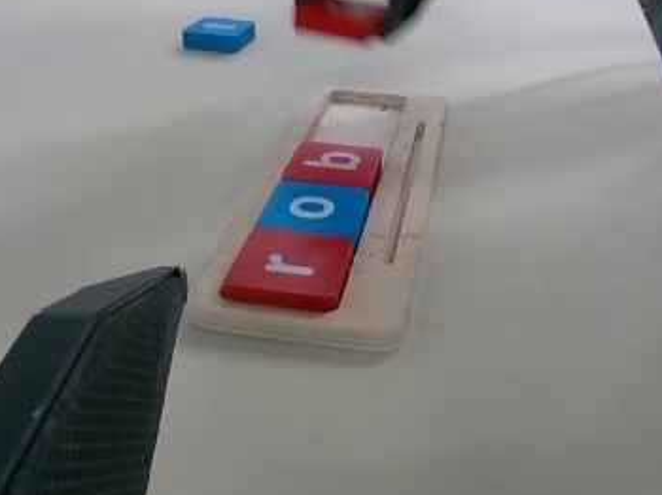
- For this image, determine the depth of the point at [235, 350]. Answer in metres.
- 0.186 metres.
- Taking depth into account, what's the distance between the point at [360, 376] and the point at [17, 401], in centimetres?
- 11.9 centimetres.
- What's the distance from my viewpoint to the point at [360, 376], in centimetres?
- 17.8 centimetres.
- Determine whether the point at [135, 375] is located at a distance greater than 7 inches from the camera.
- No.
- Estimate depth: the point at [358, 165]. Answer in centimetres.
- 25.2 centimetres.
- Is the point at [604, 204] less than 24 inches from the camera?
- Yes.
